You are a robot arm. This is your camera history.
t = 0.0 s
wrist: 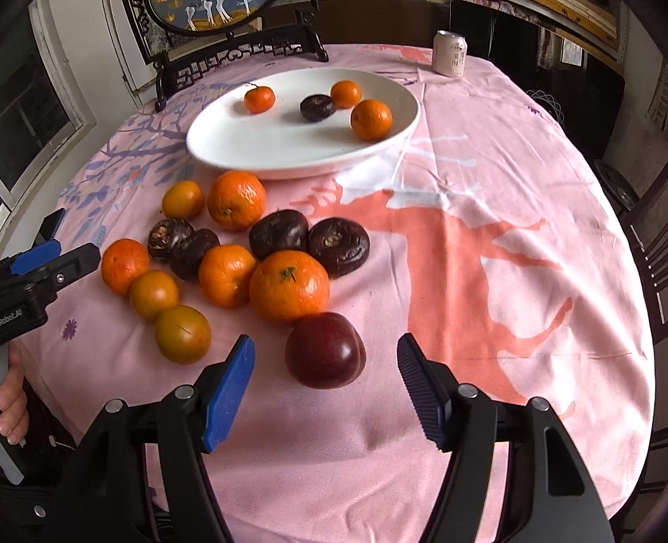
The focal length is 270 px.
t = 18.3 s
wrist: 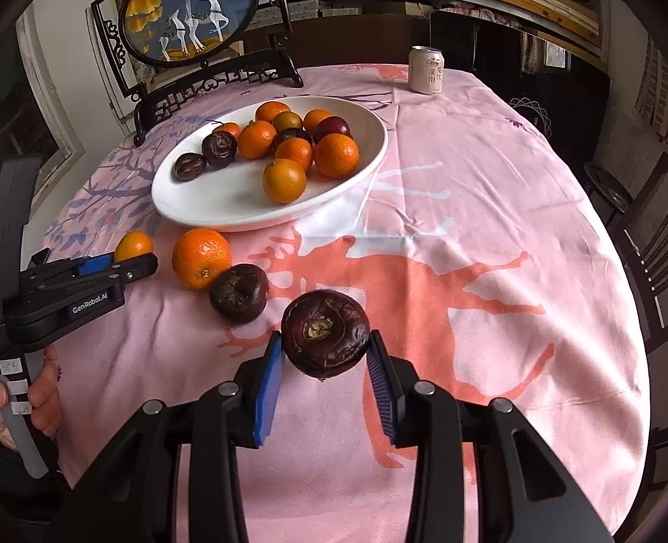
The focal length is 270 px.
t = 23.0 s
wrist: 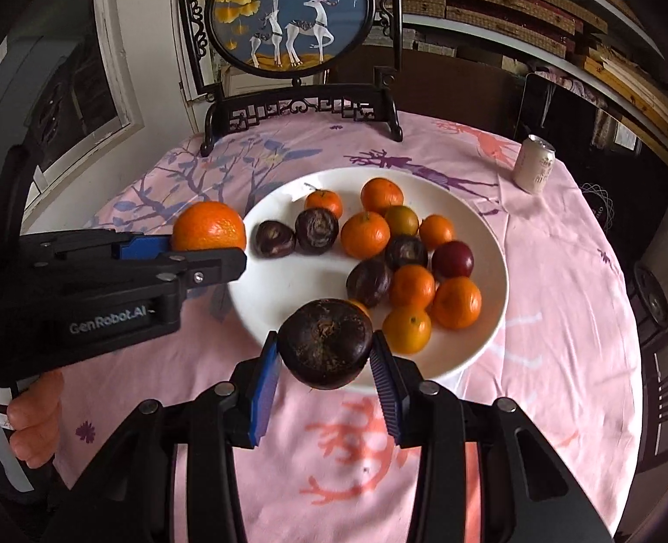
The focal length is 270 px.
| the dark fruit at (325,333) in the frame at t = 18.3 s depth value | 11.2 centimetres |
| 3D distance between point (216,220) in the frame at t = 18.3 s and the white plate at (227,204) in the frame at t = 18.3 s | 2.1 centimetres |
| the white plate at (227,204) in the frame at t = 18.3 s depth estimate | 23.4 centimetres |
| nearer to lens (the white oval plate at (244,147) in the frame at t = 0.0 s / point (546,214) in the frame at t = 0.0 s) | Point (546,214) in the frame at t = 0.0 s |
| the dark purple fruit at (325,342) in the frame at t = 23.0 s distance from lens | 10.7 centimetres |
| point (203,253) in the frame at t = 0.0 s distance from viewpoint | 16.4 centimetres |
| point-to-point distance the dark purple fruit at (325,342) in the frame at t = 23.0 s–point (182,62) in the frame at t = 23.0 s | 155.9 centimetres |
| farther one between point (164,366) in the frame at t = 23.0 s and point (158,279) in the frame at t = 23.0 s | Point (164,366) in the frame at t = 23.0 s |
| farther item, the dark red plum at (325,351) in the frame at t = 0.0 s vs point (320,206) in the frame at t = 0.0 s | Point (320,206) in the frame at t = 0.0 s |
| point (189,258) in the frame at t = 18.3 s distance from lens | 16.5 centimetres |
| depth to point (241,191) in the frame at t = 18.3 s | 24.3 centimetres |
